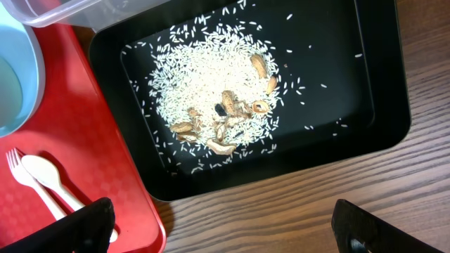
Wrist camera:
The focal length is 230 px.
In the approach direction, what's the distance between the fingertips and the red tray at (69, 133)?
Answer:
About 181mm along the axis.
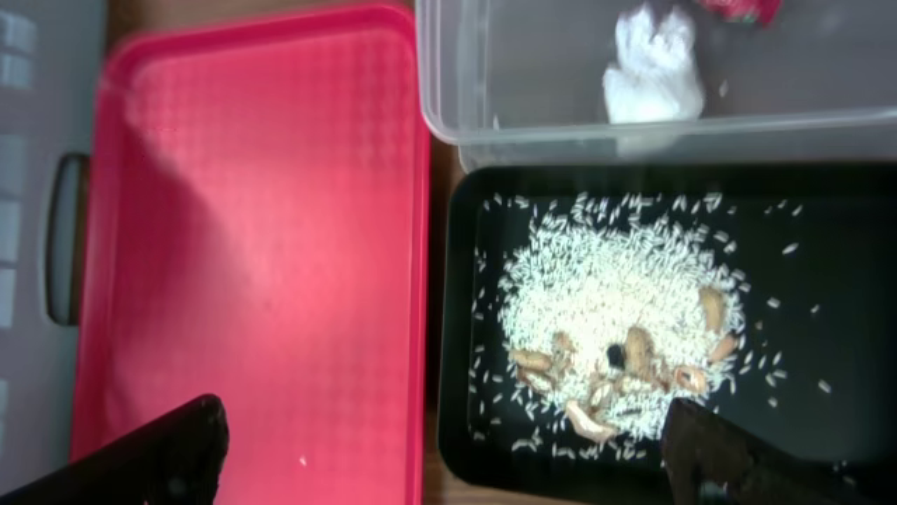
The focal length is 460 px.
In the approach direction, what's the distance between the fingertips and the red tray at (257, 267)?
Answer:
About 240mm along the axis.
